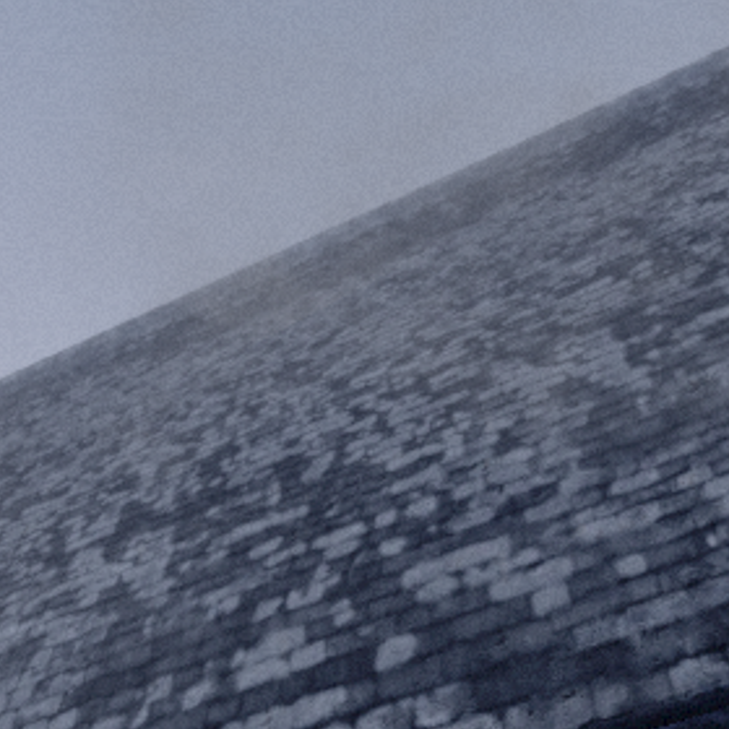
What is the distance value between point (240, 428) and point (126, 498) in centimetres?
148

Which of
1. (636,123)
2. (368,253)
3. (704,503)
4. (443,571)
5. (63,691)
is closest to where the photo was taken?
(704,503)

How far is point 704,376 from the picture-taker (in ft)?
21.9

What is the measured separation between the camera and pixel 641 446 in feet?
21.0

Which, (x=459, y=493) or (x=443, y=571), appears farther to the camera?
(x=459, y=493)

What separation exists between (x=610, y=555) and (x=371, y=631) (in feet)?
6.38

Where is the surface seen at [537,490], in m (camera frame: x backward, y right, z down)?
(-6.61, 1.42, 1.03)

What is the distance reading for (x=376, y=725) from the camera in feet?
18.2

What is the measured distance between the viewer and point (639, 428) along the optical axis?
6.60m

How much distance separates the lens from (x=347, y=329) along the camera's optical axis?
10.8 meters

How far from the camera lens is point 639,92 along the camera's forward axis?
11.5 m

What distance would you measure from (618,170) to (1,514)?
8.81 m

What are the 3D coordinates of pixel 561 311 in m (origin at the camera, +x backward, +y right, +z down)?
(-8.68, 2.07, -0.54)

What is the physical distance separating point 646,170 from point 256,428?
18.4 feet

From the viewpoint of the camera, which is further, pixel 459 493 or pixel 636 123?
pixel 636 123

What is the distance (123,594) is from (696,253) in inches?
259

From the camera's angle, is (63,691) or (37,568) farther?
(37,568)

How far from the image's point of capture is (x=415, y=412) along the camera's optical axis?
8.46 m

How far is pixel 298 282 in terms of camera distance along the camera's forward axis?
12.7 metres

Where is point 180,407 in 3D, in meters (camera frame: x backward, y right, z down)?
(-11.23, -2.22, 0.63)

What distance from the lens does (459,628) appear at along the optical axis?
19.2ft

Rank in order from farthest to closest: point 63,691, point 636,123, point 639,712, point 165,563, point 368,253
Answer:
point 368,253 → point 636,123 → point 165,563 → point 63,691 → point 639,712

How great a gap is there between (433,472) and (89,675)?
353 centimetres
